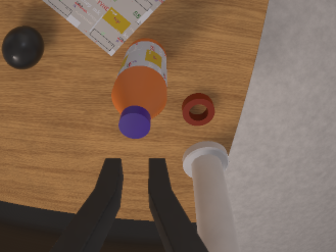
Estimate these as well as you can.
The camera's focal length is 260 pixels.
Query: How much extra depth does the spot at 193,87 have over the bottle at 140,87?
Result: 6.2 in.
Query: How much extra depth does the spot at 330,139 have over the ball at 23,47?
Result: 54.3 in.
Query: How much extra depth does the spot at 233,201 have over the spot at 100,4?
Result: 68.0 in.
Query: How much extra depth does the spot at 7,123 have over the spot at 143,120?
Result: 8.5 in.
